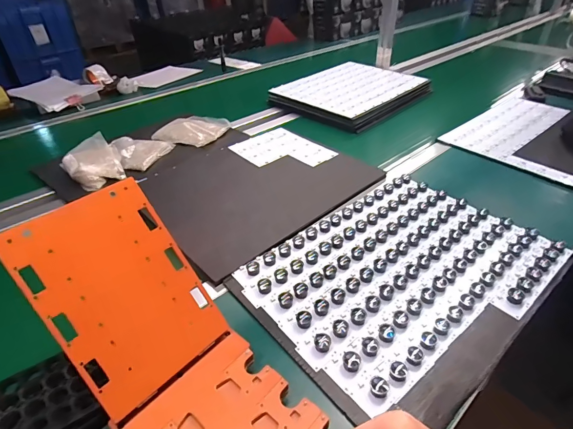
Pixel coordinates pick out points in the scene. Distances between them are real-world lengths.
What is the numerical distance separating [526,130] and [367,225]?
661 mm

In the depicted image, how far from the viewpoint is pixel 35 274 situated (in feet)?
1.239

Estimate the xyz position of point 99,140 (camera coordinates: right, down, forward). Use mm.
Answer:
(-471, -187, 906)

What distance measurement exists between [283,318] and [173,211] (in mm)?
369

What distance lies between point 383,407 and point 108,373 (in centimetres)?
31.7

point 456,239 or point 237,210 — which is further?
point 237,210

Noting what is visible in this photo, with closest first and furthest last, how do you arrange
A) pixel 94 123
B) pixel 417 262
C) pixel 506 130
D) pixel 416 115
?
pixel 417 262
pixel 506 130
pixel 94 123
pixel 416 115

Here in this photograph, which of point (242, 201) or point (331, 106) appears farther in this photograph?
point (331, 106)

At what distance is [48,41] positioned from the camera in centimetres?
205.3

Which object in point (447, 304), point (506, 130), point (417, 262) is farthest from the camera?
point (506, 130)

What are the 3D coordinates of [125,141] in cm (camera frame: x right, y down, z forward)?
(-43.3, -19.6, 96.7)

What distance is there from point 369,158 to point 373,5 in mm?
934

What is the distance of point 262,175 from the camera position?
852 mm

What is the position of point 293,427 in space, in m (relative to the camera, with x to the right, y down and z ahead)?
(0.008, 0.230, 0.387)

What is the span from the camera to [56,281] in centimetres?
38.6

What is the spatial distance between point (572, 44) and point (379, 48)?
2.423 feet

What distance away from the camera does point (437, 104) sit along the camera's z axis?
186.5 centimetres

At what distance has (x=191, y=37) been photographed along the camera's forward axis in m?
2.585

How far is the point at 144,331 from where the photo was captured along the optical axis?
0.421 m

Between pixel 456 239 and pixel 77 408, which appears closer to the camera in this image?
pixel 77 408

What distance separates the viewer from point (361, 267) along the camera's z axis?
0.606 meters

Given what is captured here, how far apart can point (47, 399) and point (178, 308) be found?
0.563 feet

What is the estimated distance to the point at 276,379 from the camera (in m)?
0.429
